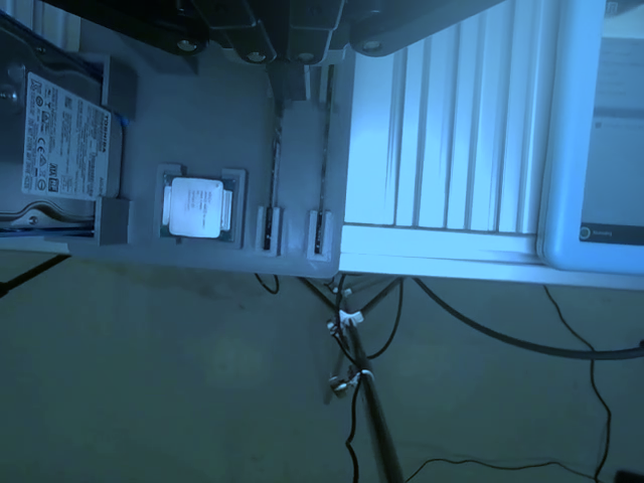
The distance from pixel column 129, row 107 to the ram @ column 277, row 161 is 0.11 m.
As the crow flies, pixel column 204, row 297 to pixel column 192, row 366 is 0.22 m.
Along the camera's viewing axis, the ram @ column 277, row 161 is 0.29 m out.
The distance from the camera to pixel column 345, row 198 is 0.30 m.
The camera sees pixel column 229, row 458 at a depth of 1.20 m.
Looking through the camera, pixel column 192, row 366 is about 1.18 m away.
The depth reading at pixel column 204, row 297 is 1.17 m.
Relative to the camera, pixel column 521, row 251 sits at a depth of 0.30 m.
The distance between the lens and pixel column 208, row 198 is 0.28 m.
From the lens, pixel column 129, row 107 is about 0.29 m away.
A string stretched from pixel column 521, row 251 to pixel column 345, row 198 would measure 0.14 m.
